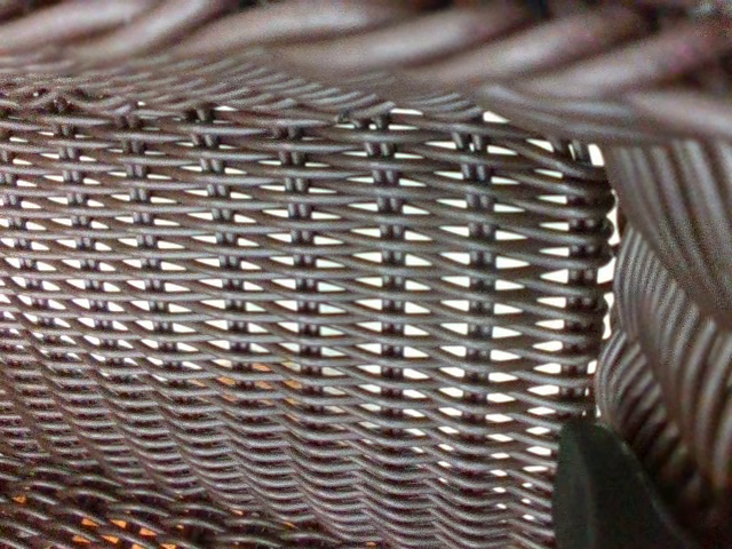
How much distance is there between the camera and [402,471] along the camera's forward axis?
195mm

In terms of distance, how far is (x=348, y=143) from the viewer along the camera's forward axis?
164 millimetres

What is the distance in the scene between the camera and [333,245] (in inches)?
6.86

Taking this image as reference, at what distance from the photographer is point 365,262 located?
17.3 cm

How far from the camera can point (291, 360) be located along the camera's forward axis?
19.0 centimetres

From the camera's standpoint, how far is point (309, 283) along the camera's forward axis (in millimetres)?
180

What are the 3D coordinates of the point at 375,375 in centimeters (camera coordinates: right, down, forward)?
(0.4, 2.5, 18.3)

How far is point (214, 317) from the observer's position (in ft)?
0.63

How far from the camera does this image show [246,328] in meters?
0.19

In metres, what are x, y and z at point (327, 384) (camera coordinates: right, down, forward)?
(-0.009, 0.028, 0.188)

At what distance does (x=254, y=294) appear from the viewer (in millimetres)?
186
